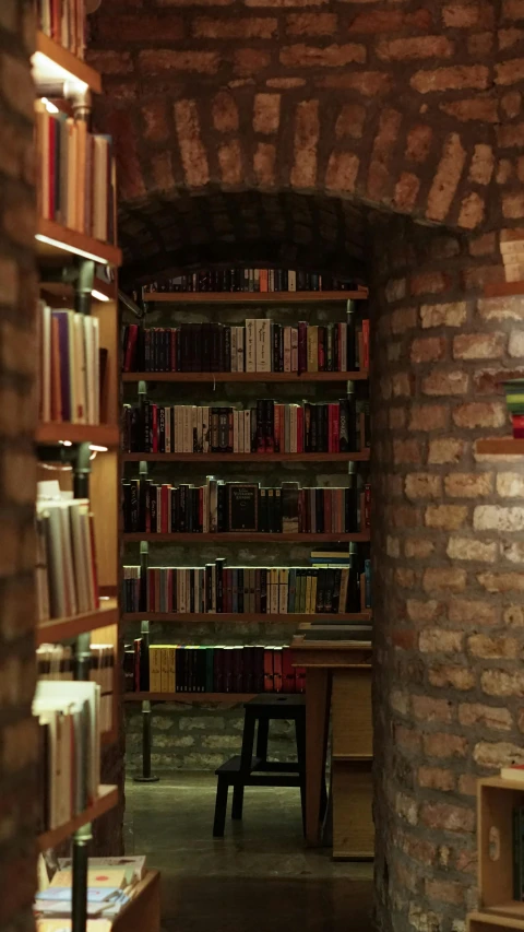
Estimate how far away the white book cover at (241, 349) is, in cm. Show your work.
Edge pixels: (241, 326), (241, 371)
True span ≈ 25.1 cm
Apparent span = 371 − 326 = 45 px
Focal length ≈ 1290 px
Distance = focal length × true span ÷ apparent span = 1290 × 25.1 ÷ 45 = 719.5 cm
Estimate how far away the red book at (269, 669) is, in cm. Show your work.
Edge pixels: (268, 647), (268, 692)
True span ≈ 25.0 cm
Apparent span = 692 − 647 = 45 px
Distance = focal length × true span ÷ apparent span = 1290 × 25.0 ÷ 45 = 716.7 cm
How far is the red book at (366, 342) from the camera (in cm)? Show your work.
Edge pixels: (365, 319), (365, 371)
True span ≈ 28.4 cm
Apparent span = 371 − 319 = 52 px
Distance = focal length × true span ÷ apparent span = 1290 × 28.4 ÷ 52 = 704.5 cm
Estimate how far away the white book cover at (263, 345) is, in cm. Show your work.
Edge pixels: (263, 318), (263, 372)
True span ≈ 29.8 cm
Apparent span = 372 − 318 = 54 px
Distance = focal length × true span ÷ apparent span = 1290 × 29.8 ÷ 54 = 711.9 cm
